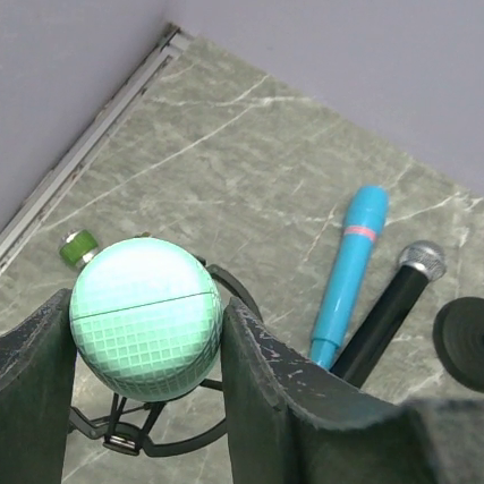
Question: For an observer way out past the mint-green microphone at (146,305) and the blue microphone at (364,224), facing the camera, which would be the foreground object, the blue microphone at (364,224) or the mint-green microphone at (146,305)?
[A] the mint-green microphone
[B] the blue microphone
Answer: B

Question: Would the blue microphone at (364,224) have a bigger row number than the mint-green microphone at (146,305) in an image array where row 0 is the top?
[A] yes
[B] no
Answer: B

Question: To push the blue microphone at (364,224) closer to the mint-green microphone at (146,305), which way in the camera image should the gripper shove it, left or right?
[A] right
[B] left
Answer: B

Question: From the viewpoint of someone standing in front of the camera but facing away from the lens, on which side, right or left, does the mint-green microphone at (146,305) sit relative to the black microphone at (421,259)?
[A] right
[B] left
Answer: B

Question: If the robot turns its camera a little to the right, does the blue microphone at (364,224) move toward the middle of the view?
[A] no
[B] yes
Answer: B

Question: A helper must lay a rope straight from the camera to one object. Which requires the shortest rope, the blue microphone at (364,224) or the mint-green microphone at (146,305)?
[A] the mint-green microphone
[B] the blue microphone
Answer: A

